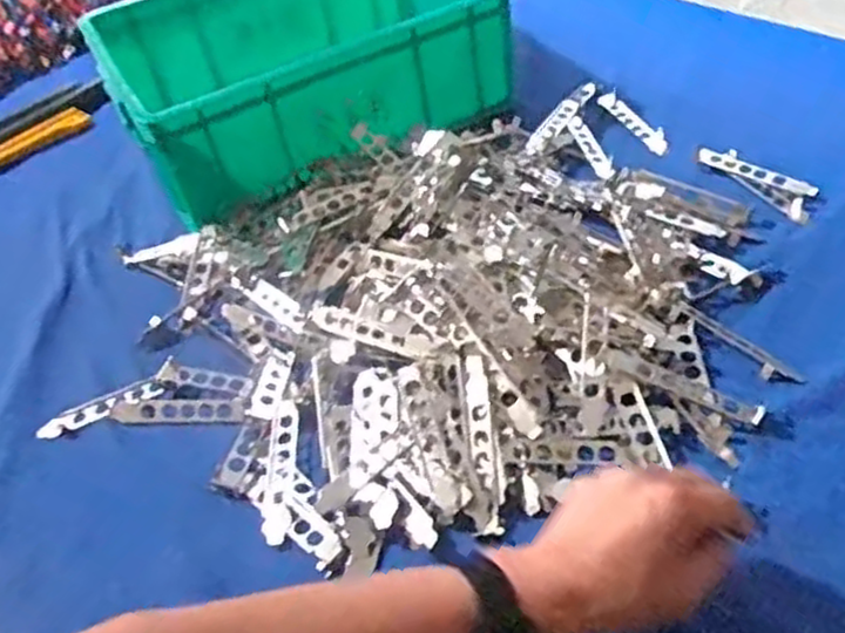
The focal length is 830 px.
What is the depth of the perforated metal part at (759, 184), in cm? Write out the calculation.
Edges: (696, 154), (807, 205)
Actual span ≈ 12.0 cm
Apparent span = √((807 - 696)² + (205 - 154)²) = 122 px
Distance = focal length · actual span / apparent span = 830 · 12.0 / 122 = 81.6 cm
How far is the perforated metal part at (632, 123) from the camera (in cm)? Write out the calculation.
Edges: (602, 93), (667, 150)
Actual span ≈ 9.7 cm
Apparent span = √((667 - 602)² + (150 - 93)²) = 86 px
Distance = focal length · actual span / apparent span = 830 · 9.7 / 86 = 93.6 cm
